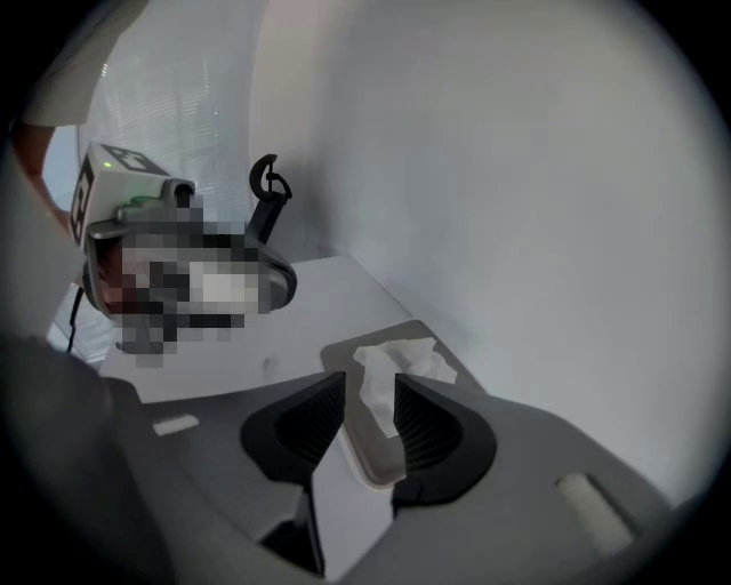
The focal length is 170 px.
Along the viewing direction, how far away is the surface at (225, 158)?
62.5 centimetres

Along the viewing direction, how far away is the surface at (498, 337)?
16.6 centimetres

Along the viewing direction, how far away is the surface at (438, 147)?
17.7 centimetres

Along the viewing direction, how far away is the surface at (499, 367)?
16.6 centimetres

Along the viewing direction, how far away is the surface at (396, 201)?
27.0 centimetres

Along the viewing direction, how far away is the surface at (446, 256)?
21.4 centimetres

